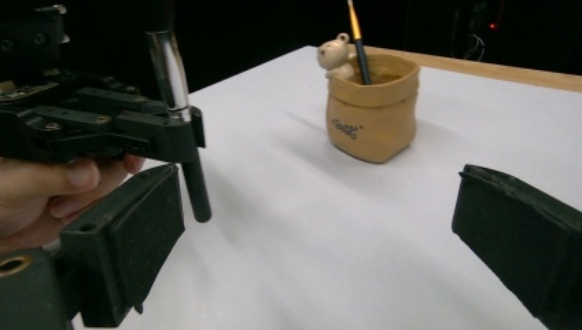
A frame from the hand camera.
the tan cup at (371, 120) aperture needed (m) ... 0.08
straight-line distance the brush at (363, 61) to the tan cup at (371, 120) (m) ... 0.06
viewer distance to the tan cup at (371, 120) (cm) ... 25
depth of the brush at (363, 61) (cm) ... 27
